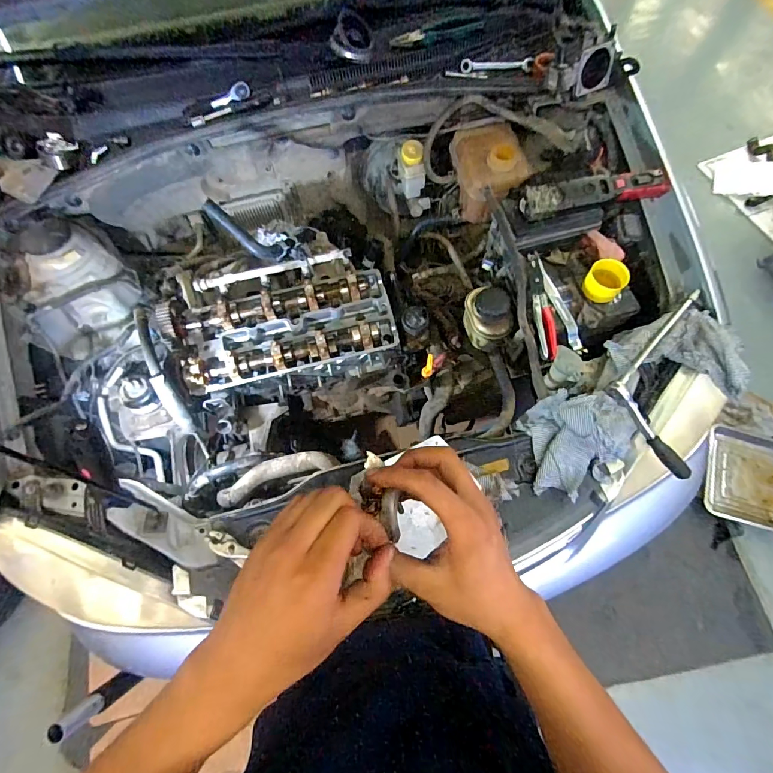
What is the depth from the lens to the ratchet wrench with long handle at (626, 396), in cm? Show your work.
Edge pixels: (694, 290), (684, 479)
Real size parallel to the image plane ≈ 34.5 cm
Size in the image = sqrt((694 - 684)^2 + (479 - 290)^2) = 189 px
Focal length ≈ 400 px
Distance from the camera = focal length * real size / size in the image = 400 * 34.5 / 189 = 73.0 cm
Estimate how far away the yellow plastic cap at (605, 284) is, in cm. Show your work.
Edge pixels: (582, 282), (629, 282)
Real size parallel to the image plane ≈ 9.3 cm
Size in the image = 629 - 582 = 47 px
Distance from the camera = focal length * real size / size in the image = 400 * 9.3 / 47 = 79.1 cm
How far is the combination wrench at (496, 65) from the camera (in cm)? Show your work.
Edge pixels: (459, 66), (533, 65)
Real size parallel to the image plane ≈ 16.1 cm
Size in the image = sqrt((533 - 459)^2 + (66 - 65)^2) = 74 px
Distance from the camera = focal length * real size / size in the image = 400 * 16.1 / 74 = 87.0 cm
